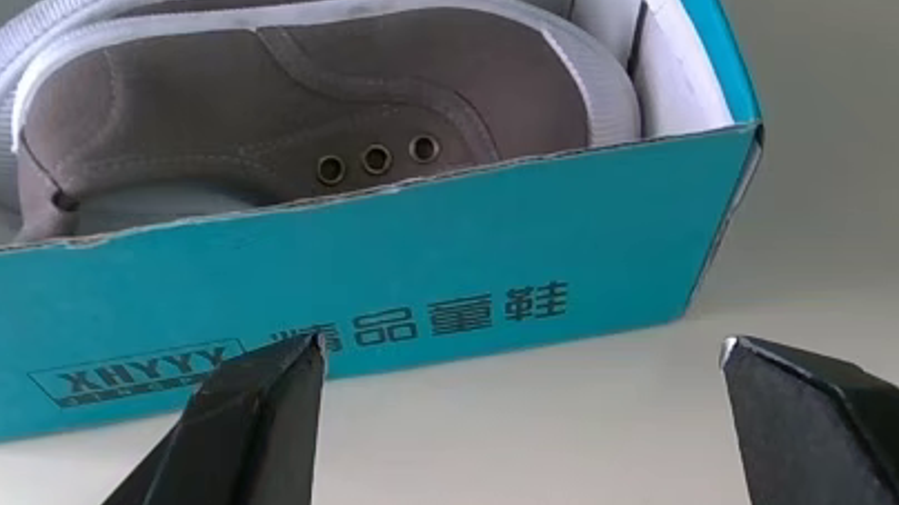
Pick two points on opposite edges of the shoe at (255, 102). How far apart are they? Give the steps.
Actual size: about 14.2 cm
Edges: (19, 139), (606, 49)
Apparent size = sqrt((606 - 19)^2 + (139 - 49)^2) = 594 px
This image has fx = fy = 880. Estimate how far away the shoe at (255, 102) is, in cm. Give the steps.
Distance from the camera = focal length * actual size / apparent size = 880 * 14.2 / 594 = 21.0 cm
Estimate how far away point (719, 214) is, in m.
0.195
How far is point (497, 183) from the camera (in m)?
0.172
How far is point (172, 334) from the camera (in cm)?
20.0
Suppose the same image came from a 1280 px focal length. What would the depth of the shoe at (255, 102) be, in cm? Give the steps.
Distance from the camera = focal length * actual size / apparent size = 1280 * 14.2 / 594 = 30.6 cm
